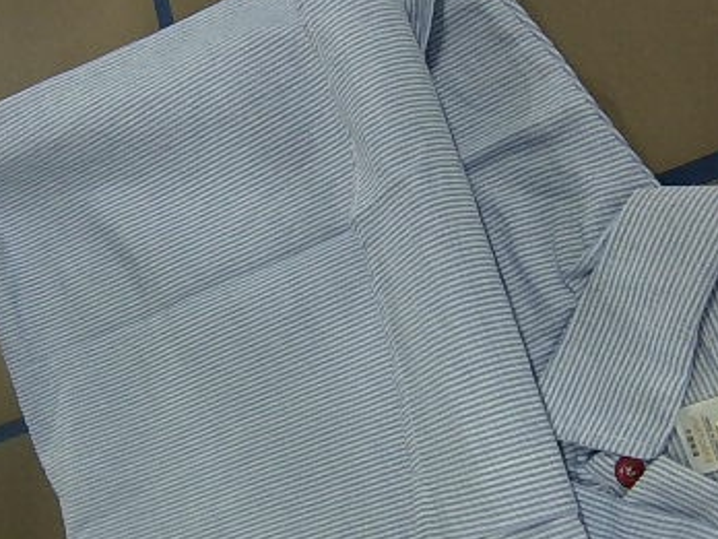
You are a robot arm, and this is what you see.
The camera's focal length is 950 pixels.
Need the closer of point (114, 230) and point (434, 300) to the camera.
Point (434, 300)
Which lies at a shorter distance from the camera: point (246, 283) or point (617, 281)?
Point (617, 281)
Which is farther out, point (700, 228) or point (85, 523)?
Point (85, 523)
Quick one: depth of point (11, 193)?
0.545 m
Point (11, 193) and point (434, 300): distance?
0.271 m
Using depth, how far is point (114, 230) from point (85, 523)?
0.163 m
